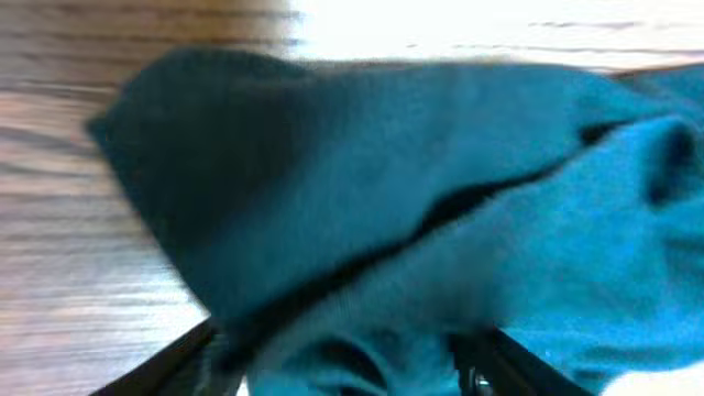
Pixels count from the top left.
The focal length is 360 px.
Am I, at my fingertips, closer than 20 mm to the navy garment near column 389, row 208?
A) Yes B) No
B)
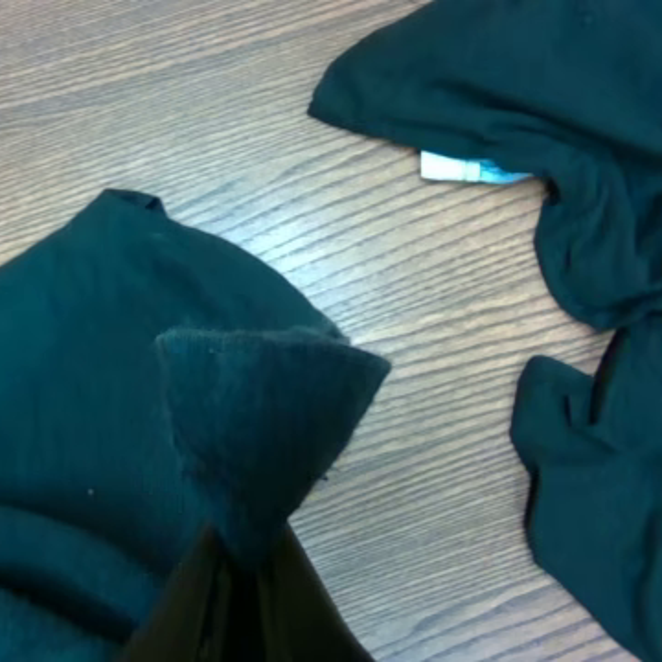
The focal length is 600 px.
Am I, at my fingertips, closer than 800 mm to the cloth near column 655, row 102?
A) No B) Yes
B)
